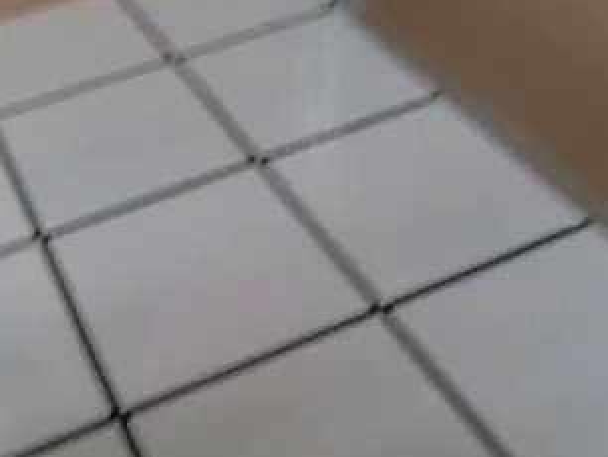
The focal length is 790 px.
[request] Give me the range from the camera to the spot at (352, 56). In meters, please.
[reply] 0.42 meters
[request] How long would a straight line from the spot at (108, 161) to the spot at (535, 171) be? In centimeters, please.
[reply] 19 centimeters
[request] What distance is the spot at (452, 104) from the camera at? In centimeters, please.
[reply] 38 centimeters
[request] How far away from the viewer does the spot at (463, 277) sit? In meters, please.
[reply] 0.30 meters
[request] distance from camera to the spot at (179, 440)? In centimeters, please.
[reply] 25 centimeters
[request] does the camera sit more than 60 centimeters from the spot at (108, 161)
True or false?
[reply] false
